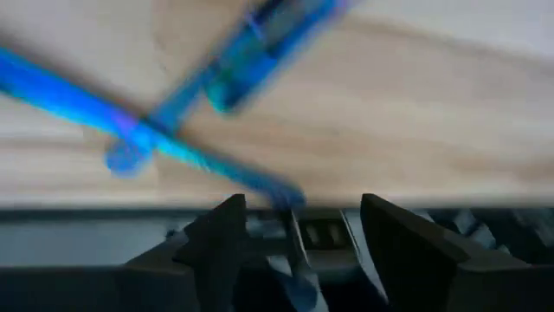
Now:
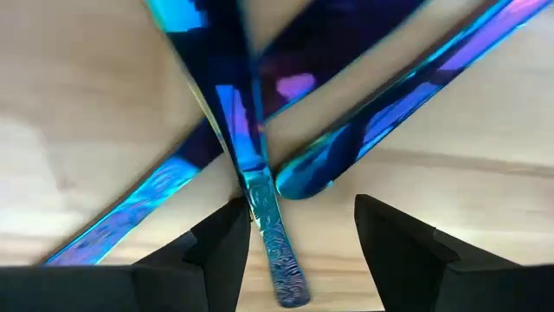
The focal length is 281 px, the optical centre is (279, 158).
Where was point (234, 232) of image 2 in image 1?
on the gripper
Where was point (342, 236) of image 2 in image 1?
[358, 99]
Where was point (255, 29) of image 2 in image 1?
out of view
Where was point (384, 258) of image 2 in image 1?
on the gripper
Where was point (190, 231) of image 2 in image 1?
on the gripper
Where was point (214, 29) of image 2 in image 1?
out of view
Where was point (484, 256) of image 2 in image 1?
on the gripper
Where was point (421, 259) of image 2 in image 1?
on the gripper
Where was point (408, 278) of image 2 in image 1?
on the gripper
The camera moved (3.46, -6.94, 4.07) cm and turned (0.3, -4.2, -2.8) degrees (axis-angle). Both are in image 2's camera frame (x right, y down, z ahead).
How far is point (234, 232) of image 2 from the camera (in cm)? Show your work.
Match in image 1: it moves with the camera, so can't triangulate
Depth by eye: about 7.8 cm
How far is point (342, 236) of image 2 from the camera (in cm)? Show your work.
Match in image 1: (358, 99)
Lens distortion: small
Corrected for the turn = (358, 99) rotated by (-0.3, 4.2, 2.8) degrees = (383, 104)
Parallax in y = 104 - 236 = -132 px
Pixels from centre = 104 - 158 = -54 px
Depth = (focal length * move down - pixels from centre * move ahead) / parallax = (281 * (-6.94) - (-54) * 4.07) / (-132) = (-1950.14 - (-219.78)) / (-132) = -1730.36 / (-132) = 13.1 cm
